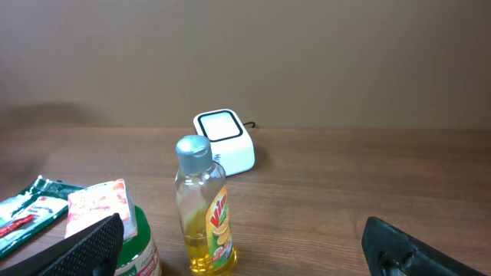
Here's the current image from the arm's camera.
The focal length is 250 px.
Quick one: is the green-edged plastic packet closer to the lens than the bottle, or farther? Farther
The bottle: which way does the green-edged plastic packet have to move to get there, right or left? Right
